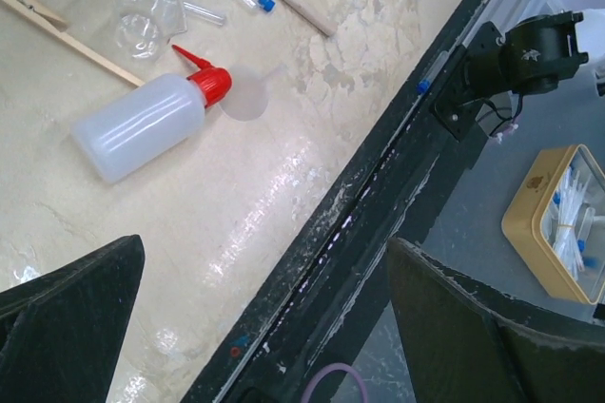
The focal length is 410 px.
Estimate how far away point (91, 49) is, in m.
0.367
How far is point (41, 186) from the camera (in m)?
0.351
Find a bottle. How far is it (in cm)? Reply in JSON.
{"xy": [150, 120], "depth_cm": 34.6}
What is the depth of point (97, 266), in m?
0.111
